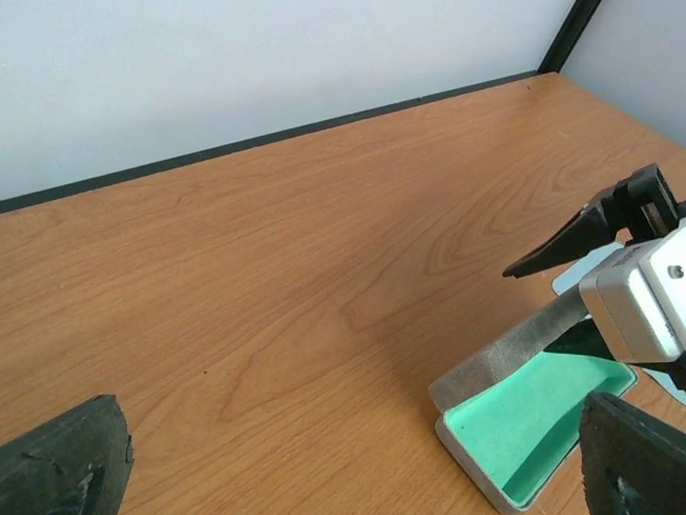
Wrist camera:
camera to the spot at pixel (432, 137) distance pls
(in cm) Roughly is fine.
roughly 54 centimeters

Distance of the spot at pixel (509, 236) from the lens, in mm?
roughly 450 millimeters

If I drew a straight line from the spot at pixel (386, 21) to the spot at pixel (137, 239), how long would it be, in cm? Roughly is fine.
roughly 35 centimeters

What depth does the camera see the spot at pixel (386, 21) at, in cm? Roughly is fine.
roughly 51 centimeters

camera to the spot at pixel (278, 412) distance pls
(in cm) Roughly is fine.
roughly 28 centimeters

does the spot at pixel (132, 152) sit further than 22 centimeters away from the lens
yes

